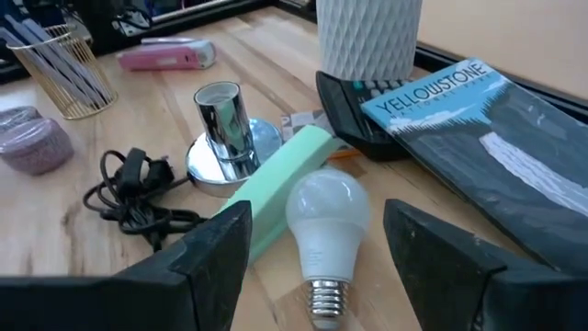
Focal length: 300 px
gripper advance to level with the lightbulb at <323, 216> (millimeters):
67
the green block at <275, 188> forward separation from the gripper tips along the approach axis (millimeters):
95
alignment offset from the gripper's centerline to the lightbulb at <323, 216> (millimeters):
right 9, down 38
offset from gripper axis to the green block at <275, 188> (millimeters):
left 23, down 32
